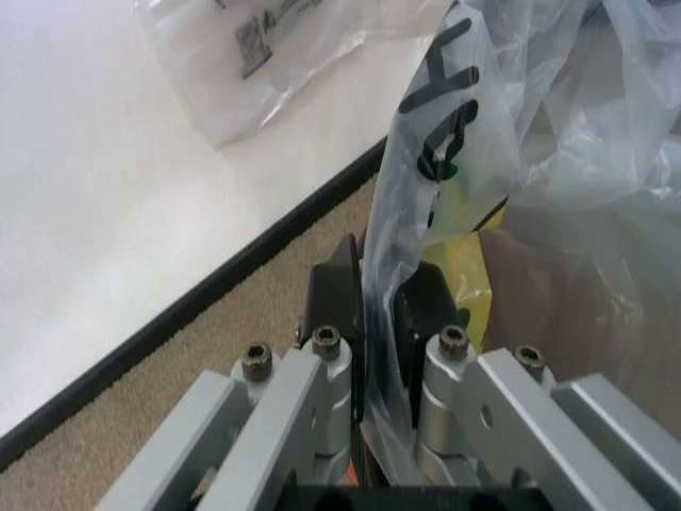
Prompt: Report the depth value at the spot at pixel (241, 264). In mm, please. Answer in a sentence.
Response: Seen from the camera, the spot at pixel (241, 264) lies at a depth of 565 mm.

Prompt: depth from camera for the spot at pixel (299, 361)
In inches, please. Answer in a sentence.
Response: The depth of the spot at pixel (299, 361) is 3.2 in.

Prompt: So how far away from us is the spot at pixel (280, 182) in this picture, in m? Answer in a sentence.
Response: The spot at pixel (280, 182) sits 0.515 m from the camera.

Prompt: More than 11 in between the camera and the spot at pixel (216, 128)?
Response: Yes

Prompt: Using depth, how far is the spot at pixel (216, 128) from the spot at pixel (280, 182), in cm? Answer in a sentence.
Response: The direct distance between the spot at pixel (216, 128) and the spot at pixel (280, 182) works out to 15.5 cm.

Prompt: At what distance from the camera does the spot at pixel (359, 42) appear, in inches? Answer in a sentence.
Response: Along the camera's viewing axis, the spot at pixel (359, 42) is 16.4 in out.

